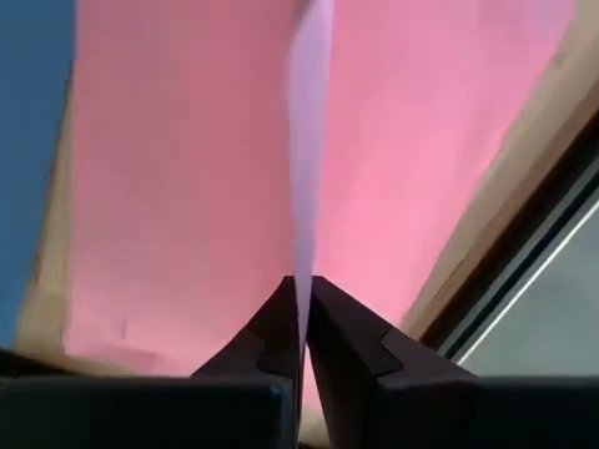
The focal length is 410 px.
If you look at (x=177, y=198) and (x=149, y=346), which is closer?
(x=177, y=198)

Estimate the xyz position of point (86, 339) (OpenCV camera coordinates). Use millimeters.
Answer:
(-160, 87, 291)

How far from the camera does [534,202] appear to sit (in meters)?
0.256

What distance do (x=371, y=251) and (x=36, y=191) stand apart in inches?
8.46

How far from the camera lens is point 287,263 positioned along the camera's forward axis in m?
0.270

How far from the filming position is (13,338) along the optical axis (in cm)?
28.8

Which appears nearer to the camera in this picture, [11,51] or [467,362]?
[11,51]

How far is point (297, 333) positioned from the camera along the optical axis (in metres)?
0.072

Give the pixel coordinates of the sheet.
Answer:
[307,162]

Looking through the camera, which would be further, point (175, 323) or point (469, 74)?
point (175, 323)

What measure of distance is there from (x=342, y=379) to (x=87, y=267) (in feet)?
0.799

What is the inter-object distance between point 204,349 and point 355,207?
0.156 metres

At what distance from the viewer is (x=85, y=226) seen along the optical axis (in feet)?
0.823

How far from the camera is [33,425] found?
0.105 ft

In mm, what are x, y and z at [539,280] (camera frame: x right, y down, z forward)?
(159, 37, 280)

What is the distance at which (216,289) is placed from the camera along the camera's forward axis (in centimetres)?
27.7

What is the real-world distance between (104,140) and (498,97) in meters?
0.223

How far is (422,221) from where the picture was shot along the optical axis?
260 millimetres
